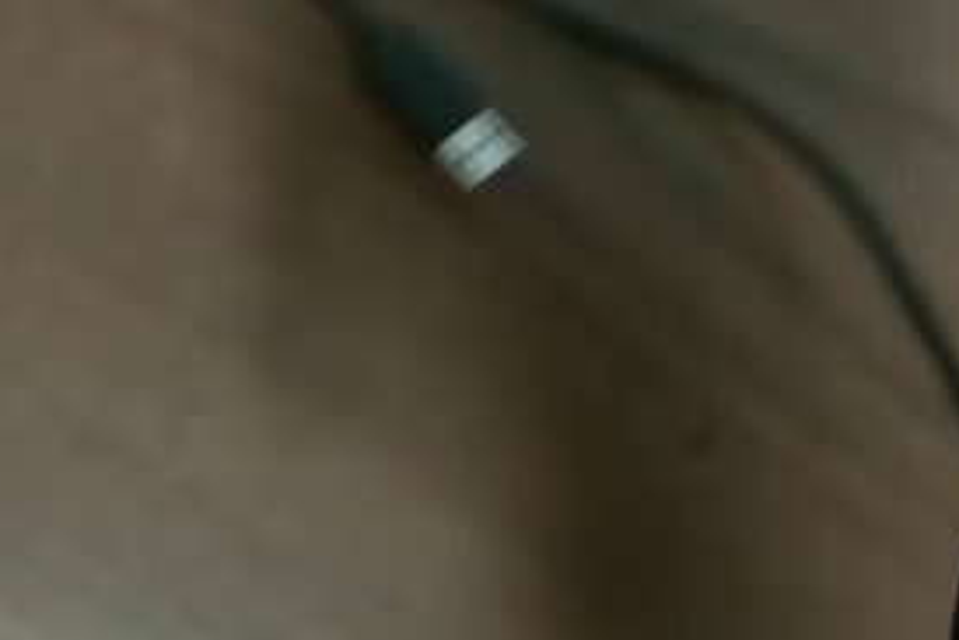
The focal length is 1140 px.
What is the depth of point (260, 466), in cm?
23.8
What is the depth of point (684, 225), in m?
0.27
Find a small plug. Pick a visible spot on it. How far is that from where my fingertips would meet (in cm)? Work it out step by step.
Where the fingertips would meet: at (440, 609), depth ≈ 9.5 cm
Small plug: at (432, 96), depth ≈ 26.1 cm
Forward = object depth - fingertip depth = 26.1 - 9.5 = 16.6 cm
Right of the fingertips ≈ -0.4 cm
Down from the fingertips ≈ -5.9 cm
Distance = sqrt(forward^2 + right^2 + down^2) = sqrt(16.6^2 + (-0.4)^2 + (-5.9)^2) = 17.6 cm
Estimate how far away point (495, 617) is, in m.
0.24
